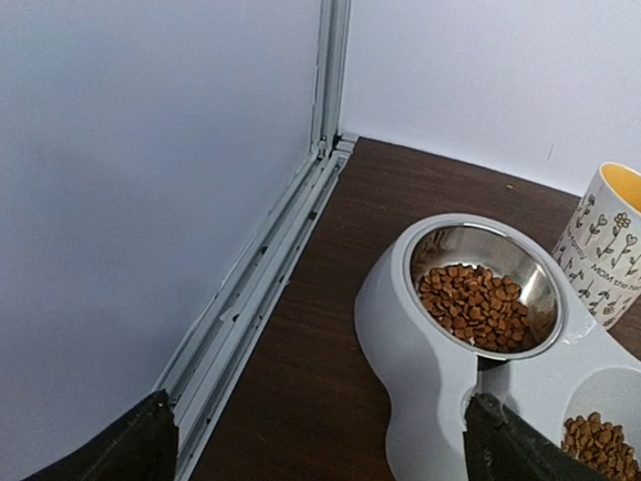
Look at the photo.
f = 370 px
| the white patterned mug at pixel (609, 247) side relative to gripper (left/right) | right |
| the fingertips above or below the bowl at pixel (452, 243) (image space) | below |
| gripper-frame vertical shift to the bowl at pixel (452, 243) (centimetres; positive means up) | -3.6 |
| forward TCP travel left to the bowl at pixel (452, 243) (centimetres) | 17.8 |
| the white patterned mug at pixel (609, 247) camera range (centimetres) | 20.5 |
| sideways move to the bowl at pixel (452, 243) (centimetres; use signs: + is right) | 9.9 |
